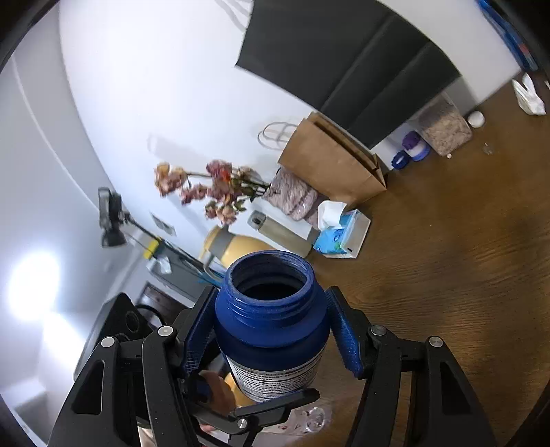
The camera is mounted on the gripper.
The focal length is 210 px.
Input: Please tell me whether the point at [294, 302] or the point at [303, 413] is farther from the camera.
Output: The point at [303, 413].
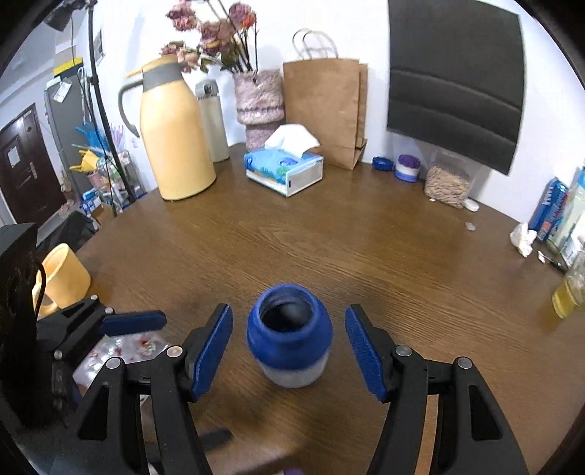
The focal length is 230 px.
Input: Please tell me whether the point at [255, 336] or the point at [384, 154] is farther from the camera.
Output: The point at [384, 154].
